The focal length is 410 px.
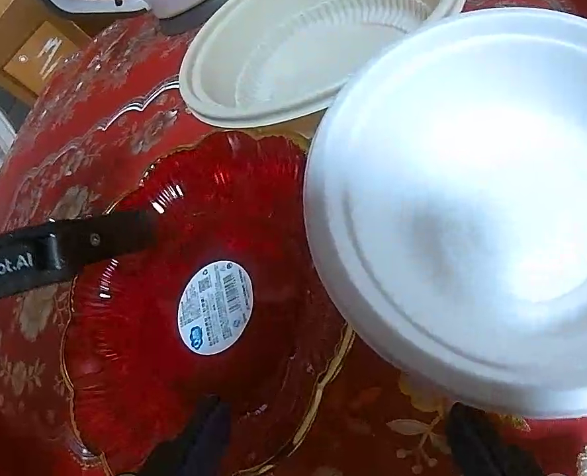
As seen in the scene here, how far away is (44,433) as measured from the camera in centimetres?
21.6

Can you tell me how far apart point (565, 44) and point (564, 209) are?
0.197 feet

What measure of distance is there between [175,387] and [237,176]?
101 mm

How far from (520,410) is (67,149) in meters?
0.433

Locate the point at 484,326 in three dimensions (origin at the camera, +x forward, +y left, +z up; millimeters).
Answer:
(108, -56, -25)

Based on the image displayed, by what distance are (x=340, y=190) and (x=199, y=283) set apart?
0.326 feet

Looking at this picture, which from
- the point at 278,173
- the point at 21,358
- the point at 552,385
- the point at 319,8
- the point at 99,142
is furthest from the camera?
the point at 99,142

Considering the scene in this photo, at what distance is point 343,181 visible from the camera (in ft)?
0.393

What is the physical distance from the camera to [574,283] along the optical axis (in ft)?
0.361

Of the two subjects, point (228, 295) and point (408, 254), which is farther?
point (228, 295)

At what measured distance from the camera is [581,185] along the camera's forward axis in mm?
119

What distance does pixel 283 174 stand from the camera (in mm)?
170

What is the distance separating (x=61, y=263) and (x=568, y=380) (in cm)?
14.3

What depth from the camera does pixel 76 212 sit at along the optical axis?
0.967ft

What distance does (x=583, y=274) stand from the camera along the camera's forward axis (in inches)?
4.32

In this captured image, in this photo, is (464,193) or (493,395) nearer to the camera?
(493,395)

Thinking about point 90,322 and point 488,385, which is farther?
point 90,322

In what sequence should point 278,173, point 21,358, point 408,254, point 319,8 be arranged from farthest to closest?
point 21,358, point 319,8, point 278,173, point 408,254

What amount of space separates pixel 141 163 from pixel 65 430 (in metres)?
0.183

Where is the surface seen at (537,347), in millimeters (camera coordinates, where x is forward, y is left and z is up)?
(97, -69, -29)

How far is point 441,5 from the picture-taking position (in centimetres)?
13.2

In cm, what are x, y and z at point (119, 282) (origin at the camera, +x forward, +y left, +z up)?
(19.7, 9.0, -2.0)

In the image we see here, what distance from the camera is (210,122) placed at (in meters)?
0.171
